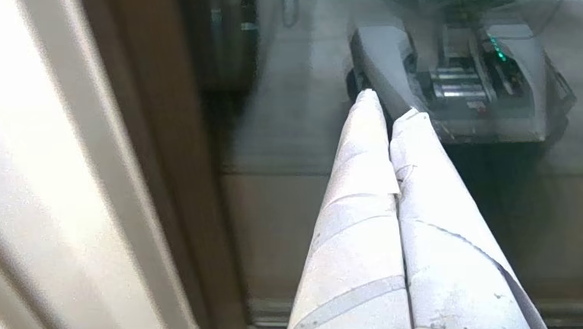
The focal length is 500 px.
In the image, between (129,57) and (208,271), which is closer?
(129,57)

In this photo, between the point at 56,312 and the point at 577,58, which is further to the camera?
the point at 56,312

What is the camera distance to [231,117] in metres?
0.646

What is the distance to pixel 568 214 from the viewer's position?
0.746 meters

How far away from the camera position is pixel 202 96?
2.023 ft

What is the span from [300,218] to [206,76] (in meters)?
0.286

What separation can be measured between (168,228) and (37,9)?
38.4 centimetres

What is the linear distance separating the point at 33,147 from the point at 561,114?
0.638 metres

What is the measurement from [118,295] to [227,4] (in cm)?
46.7

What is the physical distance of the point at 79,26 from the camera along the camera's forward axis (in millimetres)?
551

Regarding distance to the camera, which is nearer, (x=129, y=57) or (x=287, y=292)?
(x=129, y=57)

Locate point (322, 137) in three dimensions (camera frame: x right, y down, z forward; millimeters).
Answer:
(43, -36, 671)

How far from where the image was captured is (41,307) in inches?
30.61

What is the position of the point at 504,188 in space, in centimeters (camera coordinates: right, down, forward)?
(32.2, 3.8, 71.6)

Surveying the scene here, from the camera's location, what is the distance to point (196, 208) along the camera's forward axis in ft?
2.428

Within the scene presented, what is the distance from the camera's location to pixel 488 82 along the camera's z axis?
1.950 ft

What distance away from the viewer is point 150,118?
2.076ft

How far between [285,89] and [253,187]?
6.91 inches

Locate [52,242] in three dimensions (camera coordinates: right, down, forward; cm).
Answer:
(-30.8, 10.2, 67.6)

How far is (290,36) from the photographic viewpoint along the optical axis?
57.3 centimetres

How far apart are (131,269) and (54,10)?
1.188 feet
